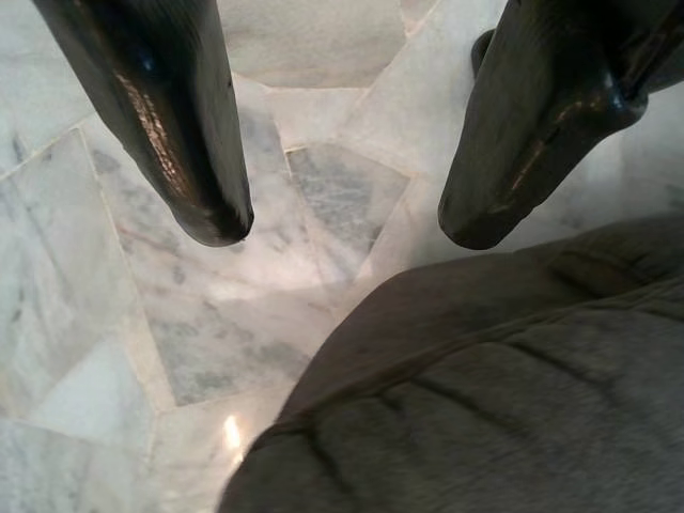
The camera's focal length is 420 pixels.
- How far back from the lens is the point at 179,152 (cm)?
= 6.3
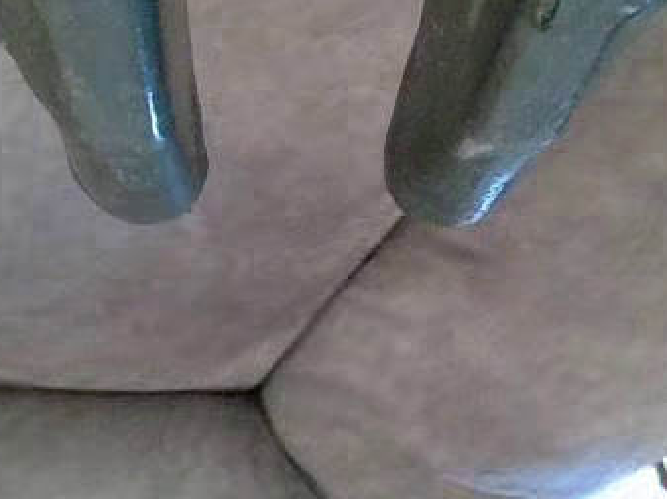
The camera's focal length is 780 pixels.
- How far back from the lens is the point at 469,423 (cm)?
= 53.5
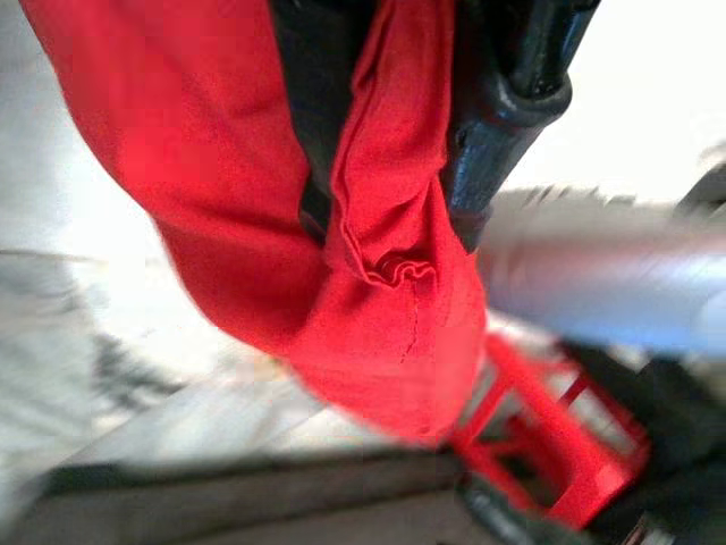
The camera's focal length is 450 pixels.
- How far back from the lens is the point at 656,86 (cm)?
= 89.1
